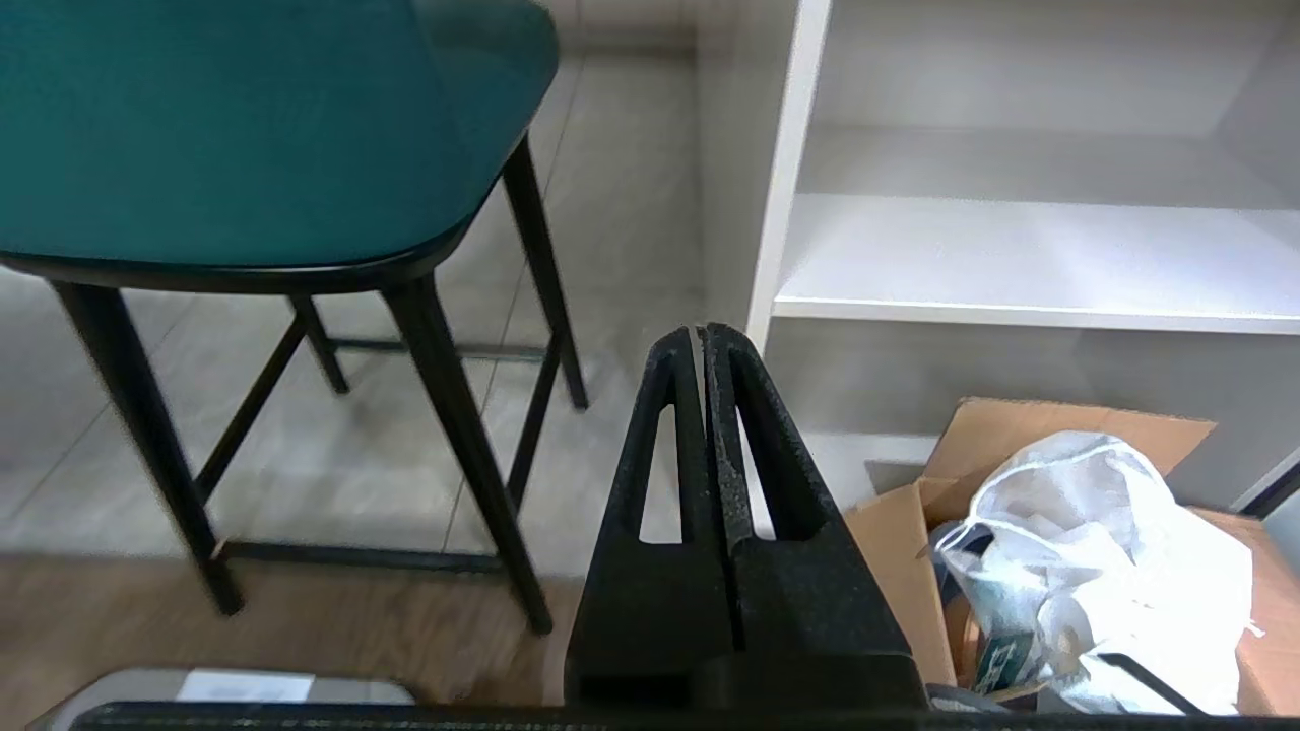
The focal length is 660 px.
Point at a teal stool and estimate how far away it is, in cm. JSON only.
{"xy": [259, 145], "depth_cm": 34.3}
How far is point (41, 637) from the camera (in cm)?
78.2
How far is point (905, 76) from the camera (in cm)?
72.2
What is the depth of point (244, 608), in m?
0.812
